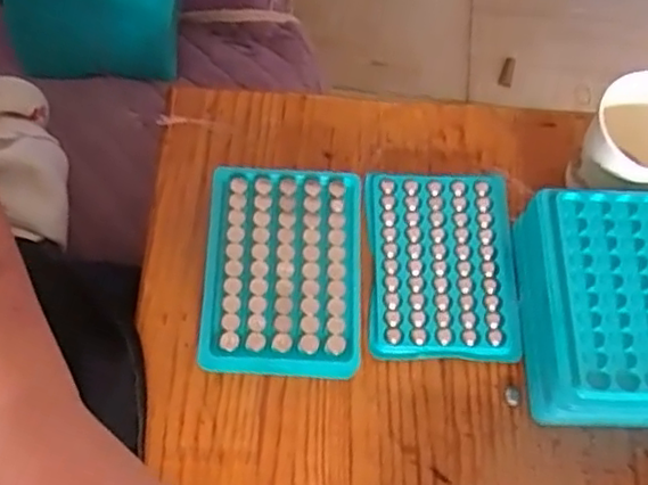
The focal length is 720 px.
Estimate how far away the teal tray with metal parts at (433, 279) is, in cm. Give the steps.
Endpoints: (443, 174), (443, 358)
Physical size ≈ 11.9 cm
Apparent size = 358 - 174 = 184 px
Distance = focal length · physical size / apparent size = 720 · 11.9 / 184 = 46.6 cm
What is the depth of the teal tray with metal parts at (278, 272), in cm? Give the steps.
Endpoints: (281, 169), (281, 377)
Physical size ≈ 13.0 cm
Apparent size = 377 - 169 = 208 px
Distance = focal length · physical size / apparent size = 720 · 13.0 / 208 = 45.0 cm
